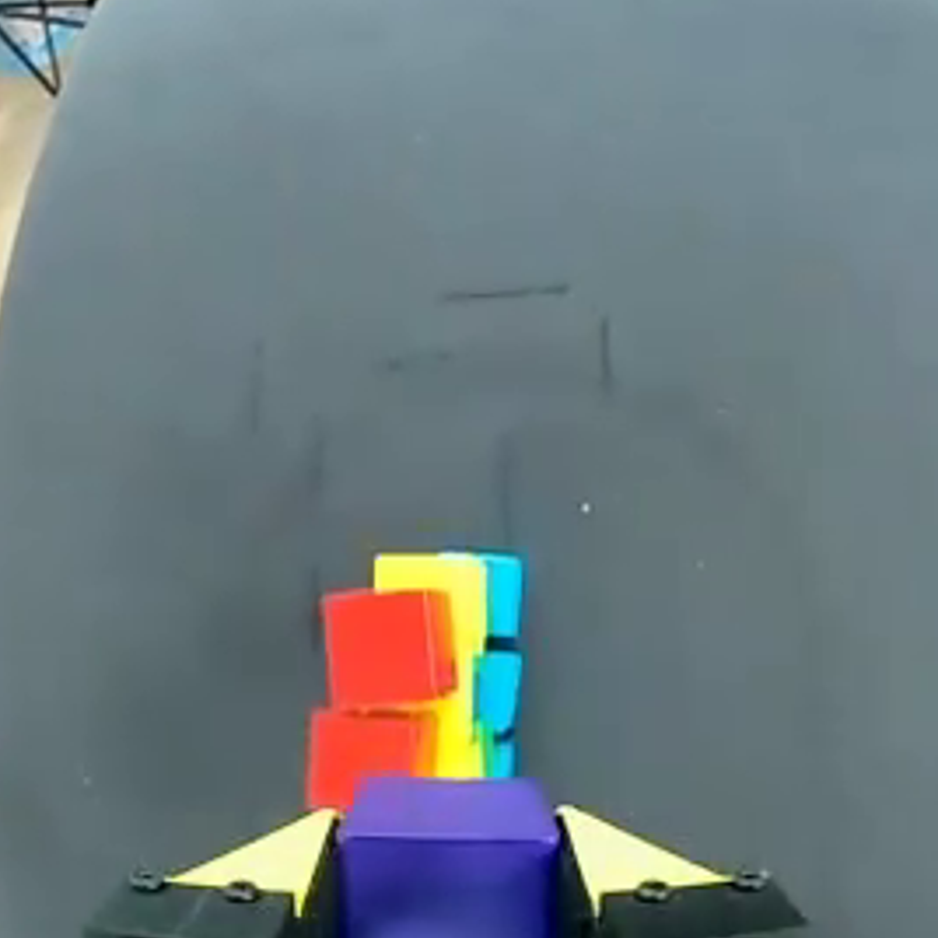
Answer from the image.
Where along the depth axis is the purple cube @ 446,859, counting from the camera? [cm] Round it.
about 10 cm
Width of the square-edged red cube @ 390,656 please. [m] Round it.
about 0.03 m
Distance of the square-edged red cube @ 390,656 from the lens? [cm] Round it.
about 19 cm
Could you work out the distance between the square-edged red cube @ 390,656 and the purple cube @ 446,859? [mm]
about 96 mm
